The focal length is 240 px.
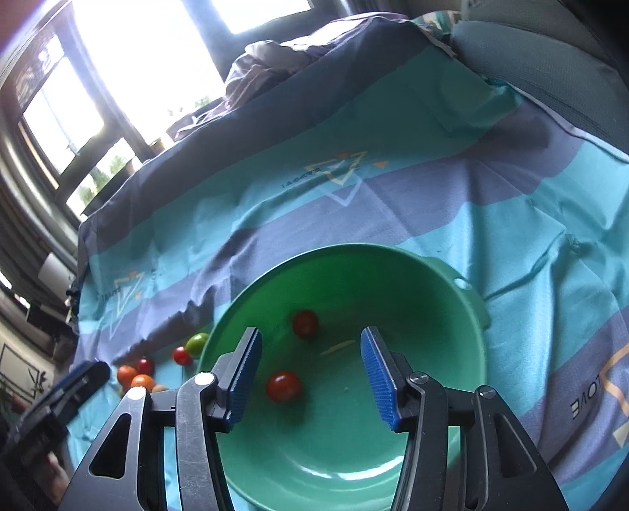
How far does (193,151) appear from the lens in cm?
50.2

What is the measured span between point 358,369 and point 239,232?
0.971 feet

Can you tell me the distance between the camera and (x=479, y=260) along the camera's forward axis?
0.716 ft

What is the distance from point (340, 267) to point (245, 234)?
0.238 m

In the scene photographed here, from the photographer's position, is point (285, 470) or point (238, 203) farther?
point (238, 203)

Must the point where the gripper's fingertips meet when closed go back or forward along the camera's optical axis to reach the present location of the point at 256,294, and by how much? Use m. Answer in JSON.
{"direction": "forward", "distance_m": 0.085}

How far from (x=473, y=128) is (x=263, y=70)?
47.3 centimetres

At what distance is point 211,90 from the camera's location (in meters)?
0.925

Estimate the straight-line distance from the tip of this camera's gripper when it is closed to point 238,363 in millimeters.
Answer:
52

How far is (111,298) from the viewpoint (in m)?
0.497

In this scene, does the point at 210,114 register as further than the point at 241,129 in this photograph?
Yes

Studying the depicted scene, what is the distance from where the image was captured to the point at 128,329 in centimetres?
39.1

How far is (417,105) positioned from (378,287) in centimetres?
44.2

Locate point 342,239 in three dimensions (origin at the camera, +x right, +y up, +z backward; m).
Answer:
(0.038, 0.041, -0.318)

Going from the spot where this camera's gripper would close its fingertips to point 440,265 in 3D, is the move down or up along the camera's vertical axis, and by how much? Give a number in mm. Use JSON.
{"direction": "up", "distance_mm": 40}

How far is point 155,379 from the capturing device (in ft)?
0.940

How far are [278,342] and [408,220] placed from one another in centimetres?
22.2

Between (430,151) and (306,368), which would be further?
(430,151)

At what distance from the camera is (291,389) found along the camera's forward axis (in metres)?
0.195

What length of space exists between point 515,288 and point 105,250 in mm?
892

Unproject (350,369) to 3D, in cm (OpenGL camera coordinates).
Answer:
(3.3, -8.9, -20.3)

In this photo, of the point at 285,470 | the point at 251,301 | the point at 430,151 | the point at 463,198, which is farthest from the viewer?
the point at 430,151

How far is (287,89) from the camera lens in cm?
43.0

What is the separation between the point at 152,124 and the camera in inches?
36.45

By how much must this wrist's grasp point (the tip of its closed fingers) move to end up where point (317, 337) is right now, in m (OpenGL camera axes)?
(0.003, -0.030, -0.106)

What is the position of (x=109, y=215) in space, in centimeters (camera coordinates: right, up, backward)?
(-60.1, 16.2, -51.6)

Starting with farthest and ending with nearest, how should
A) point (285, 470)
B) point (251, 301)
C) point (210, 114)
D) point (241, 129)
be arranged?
point (210, 114) → point (241, 129) → point (251, 301) → point (285, 470)
